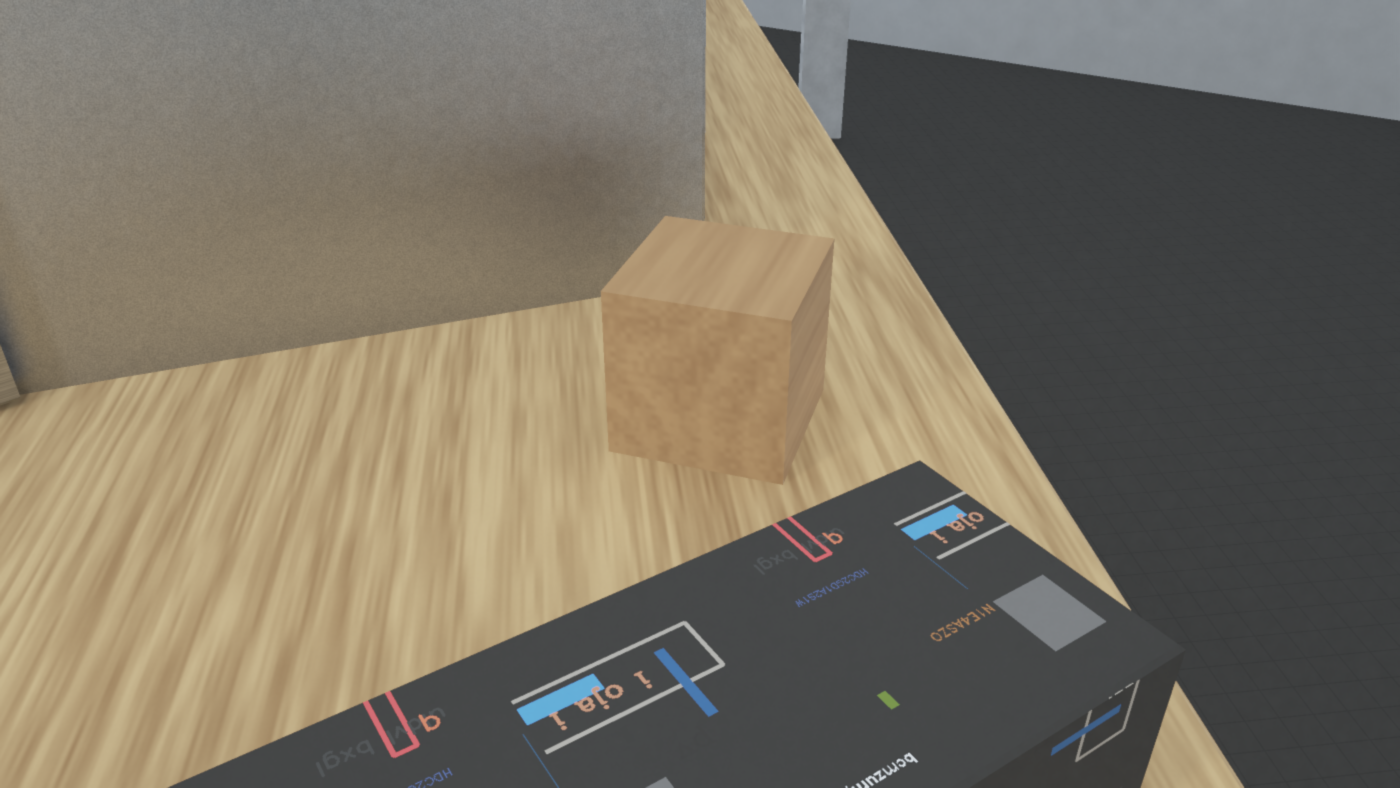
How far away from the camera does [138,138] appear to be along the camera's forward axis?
25.4 cm

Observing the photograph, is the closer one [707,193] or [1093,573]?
[1093,573]

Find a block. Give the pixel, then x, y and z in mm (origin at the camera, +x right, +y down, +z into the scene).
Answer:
[717,346], at (4, -10, 231)

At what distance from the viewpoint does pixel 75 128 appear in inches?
9.79

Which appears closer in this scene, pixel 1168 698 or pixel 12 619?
pixel 1168 698

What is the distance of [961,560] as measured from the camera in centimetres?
16.4

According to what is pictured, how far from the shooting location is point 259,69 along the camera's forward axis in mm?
256

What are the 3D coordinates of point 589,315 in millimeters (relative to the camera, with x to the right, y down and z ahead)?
(-30, -22, 309)

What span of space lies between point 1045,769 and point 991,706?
0.036 feet

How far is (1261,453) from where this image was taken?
165.7cm

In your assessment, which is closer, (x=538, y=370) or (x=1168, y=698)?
(x=1168, y=698)

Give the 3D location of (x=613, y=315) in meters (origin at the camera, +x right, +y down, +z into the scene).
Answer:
(-0.018, -0.016, 0.235)

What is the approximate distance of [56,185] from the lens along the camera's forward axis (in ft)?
0.83

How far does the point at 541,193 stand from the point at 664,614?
6.61 inches

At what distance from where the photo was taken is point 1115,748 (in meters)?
0.15

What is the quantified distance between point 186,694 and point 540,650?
8.3cm

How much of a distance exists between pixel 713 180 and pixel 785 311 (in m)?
0.18

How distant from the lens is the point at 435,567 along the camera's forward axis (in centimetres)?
22.1
